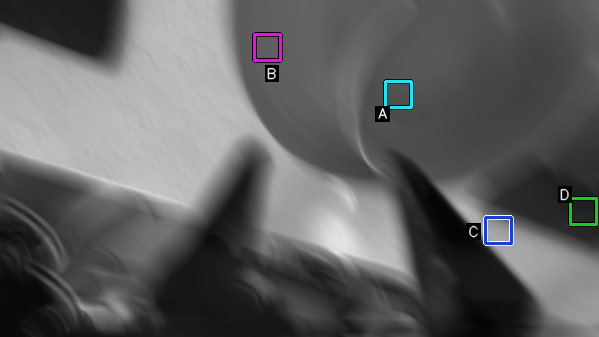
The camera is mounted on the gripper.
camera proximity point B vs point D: Point B.
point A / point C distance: 19.5 cm.
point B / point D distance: 34.0 cm.
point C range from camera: 29.9 cm.
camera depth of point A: 20.5 cm.
